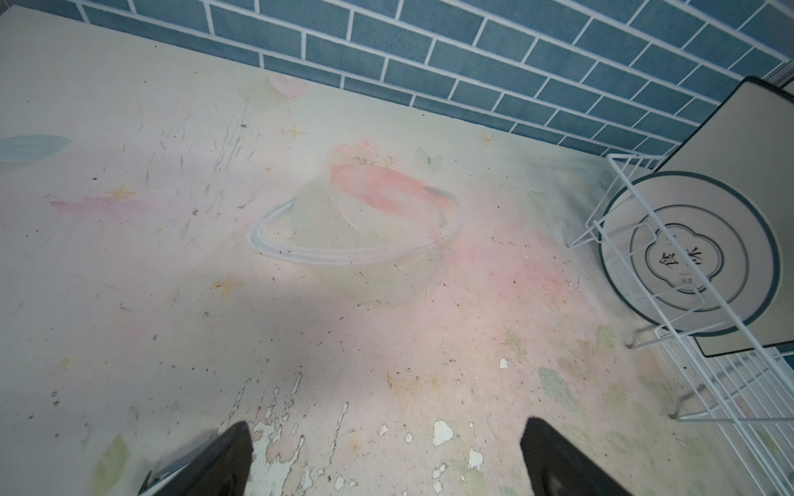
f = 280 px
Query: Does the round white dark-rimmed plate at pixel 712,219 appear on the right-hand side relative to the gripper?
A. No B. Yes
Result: B.
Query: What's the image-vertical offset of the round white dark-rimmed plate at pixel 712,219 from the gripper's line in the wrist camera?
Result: 0.5 cm up.
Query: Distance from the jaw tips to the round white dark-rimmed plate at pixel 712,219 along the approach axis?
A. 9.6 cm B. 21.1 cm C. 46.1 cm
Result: B.
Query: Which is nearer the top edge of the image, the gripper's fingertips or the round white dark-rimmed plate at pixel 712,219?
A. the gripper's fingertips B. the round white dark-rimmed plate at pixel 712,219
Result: B.
